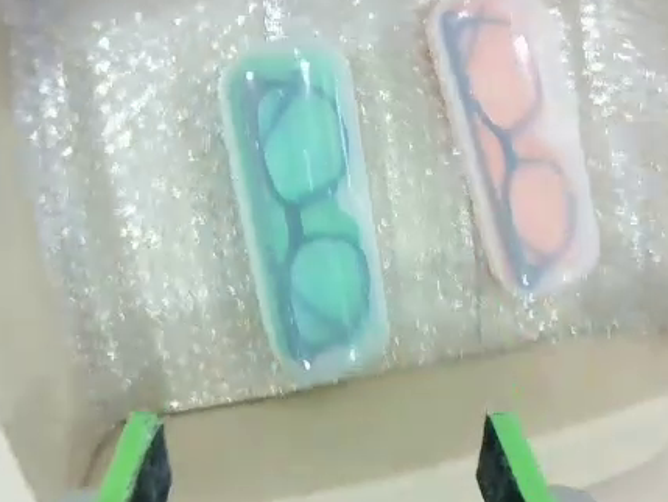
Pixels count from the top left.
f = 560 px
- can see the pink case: YES
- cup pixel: Not found
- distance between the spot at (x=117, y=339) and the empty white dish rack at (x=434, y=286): Not in the image
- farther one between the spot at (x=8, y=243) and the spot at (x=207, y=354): The spot at (x=207, y=354)
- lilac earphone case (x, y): Not visible
